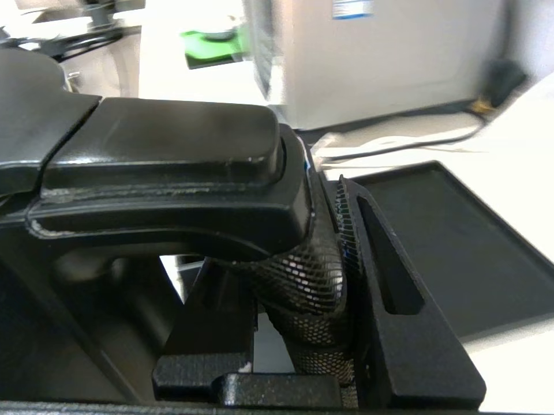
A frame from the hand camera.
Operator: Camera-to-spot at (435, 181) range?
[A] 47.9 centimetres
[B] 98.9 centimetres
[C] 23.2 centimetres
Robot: [A] 47.9 centimetres
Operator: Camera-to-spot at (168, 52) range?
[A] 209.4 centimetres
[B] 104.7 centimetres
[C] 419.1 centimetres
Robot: [B] 104.7 centimetres
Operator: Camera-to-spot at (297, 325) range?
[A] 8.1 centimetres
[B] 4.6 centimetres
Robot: [A] 8.1 centimetres
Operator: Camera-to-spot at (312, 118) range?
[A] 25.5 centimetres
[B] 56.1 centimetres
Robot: [B] 56.1 centimetres
